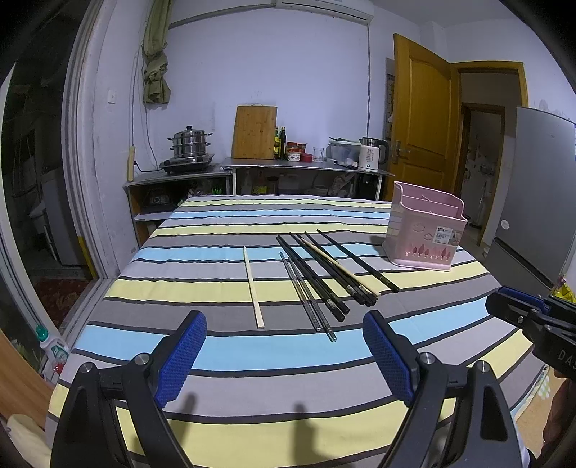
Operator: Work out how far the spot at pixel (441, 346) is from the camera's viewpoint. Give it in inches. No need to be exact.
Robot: Close to 8 inches.
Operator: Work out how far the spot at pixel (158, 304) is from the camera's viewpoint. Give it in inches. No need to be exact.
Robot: Close to 10 inches.
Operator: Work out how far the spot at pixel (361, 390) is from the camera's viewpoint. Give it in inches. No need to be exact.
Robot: Close to 7 inches.
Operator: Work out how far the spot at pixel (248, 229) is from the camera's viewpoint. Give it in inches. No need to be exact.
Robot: Close to 19 inches.
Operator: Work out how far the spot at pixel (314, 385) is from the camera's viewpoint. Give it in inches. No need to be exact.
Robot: Close to 7 inches.
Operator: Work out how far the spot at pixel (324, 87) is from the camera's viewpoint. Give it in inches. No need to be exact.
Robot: Close to 56 inches.
